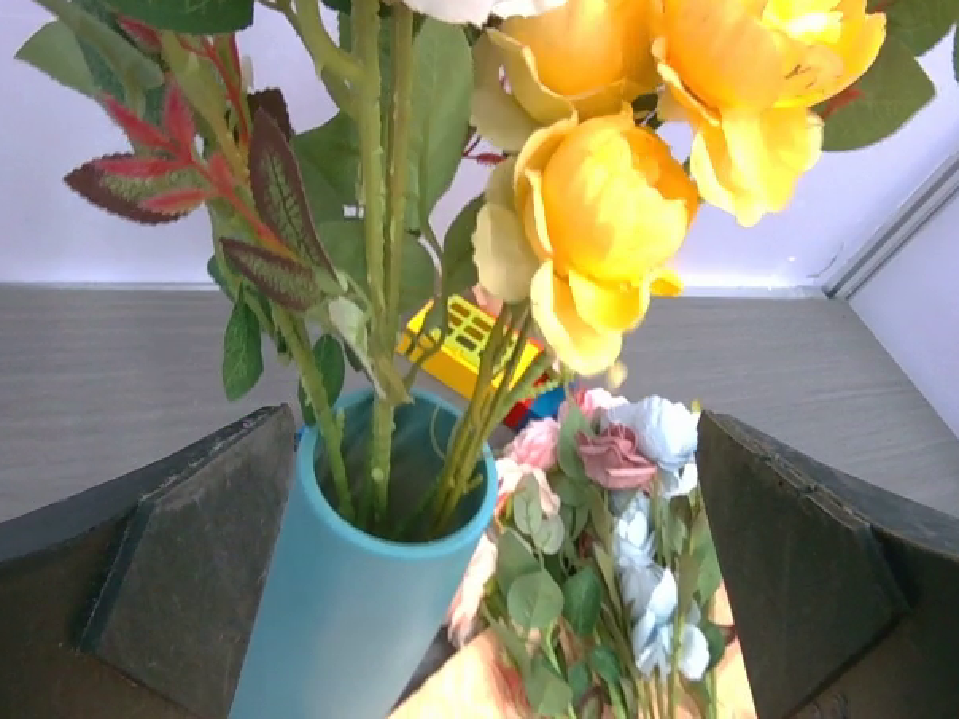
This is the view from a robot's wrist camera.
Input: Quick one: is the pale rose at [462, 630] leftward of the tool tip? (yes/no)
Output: yes
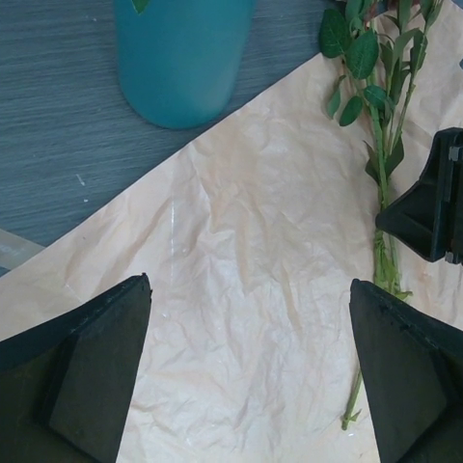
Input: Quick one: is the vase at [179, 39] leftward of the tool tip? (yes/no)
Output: yes
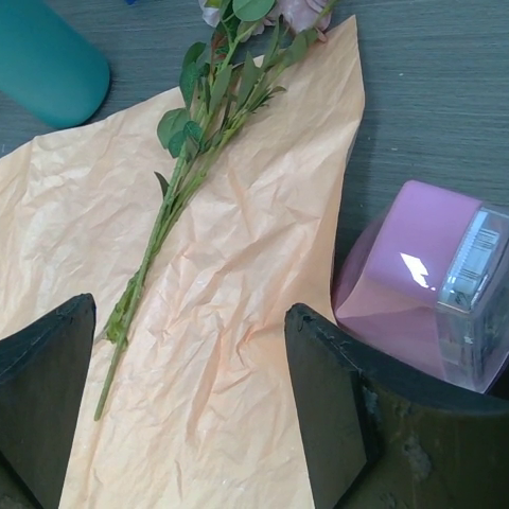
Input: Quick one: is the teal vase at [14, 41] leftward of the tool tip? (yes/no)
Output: yes
